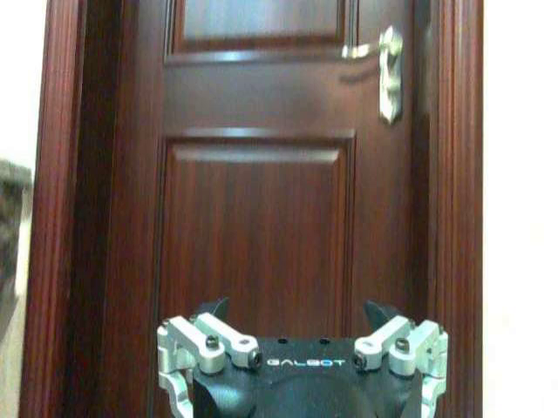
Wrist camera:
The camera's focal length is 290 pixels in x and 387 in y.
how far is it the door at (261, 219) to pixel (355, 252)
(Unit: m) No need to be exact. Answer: 0.20
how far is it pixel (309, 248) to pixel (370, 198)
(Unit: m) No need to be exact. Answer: 0.15
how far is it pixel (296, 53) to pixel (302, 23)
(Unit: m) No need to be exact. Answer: 0.05
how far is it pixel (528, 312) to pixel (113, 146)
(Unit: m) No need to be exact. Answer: 0.85
